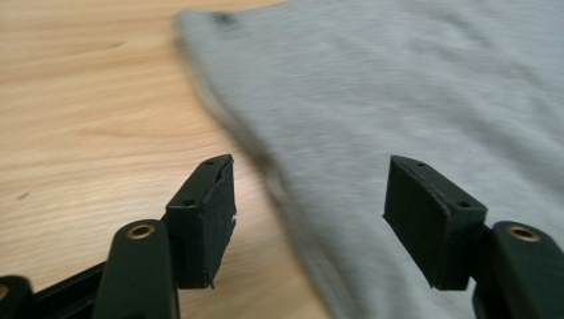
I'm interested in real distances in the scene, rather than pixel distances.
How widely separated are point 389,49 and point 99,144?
192 mm

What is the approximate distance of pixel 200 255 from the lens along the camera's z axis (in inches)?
2.75

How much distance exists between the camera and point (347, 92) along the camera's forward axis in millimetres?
180

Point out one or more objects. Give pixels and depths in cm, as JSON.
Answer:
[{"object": "garment", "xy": [401, 87], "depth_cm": 19.0}]

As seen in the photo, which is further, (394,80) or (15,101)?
(394,80)

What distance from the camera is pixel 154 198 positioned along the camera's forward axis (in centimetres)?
13.0

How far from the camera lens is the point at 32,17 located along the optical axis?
166 mm

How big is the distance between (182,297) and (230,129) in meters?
0.082

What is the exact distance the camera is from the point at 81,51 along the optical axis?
161 millimetres

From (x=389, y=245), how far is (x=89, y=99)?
16.7cm

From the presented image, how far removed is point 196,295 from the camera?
0.378 feet

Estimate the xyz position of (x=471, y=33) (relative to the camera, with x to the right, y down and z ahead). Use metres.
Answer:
(0.154, -0.102, 0.232)

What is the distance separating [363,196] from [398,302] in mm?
50

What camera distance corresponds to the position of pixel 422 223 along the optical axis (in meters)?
0.078

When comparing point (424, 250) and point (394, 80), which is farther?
point (394, 80)

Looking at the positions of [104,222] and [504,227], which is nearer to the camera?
[504,227]

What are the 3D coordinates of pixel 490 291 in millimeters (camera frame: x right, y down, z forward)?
(44, 28, 61)

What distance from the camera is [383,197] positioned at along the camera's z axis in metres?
0.149
